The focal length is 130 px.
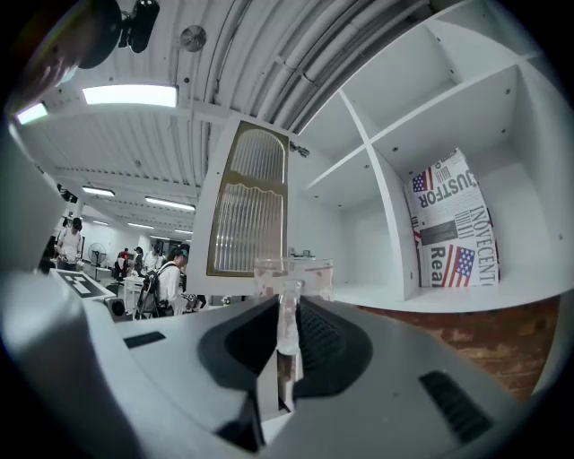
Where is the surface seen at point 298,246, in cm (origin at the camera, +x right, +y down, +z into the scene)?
(3.0, 5.6, 42.0)

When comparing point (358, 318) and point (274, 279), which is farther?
point (274, 279)

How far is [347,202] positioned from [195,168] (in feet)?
8.698

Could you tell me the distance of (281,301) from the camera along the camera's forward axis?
0.109m

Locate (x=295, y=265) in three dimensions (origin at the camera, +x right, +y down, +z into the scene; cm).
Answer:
(0.6, 3.4, 11.8)

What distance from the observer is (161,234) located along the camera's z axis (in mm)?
3240

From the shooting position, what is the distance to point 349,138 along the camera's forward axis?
53.3 cm

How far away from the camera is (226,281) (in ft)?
0.982

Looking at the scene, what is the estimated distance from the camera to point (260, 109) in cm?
92.3

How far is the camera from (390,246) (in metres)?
0.386

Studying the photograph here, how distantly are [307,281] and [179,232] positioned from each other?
4761 mm

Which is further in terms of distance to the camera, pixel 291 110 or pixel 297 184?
pixel 291 110

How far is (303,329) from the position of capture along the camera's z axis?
9.5 centimetres

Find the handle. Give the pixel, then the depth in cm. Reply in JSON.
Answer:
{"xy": [287, 315], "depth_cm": 11.1}

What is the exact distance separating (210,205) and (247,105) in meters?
1.585

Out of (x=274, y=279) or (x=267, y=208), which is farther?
(x=267, y=208)

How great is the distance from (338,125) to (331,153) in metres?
0.163

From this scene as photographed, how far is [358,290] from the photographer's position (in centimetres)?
31.7
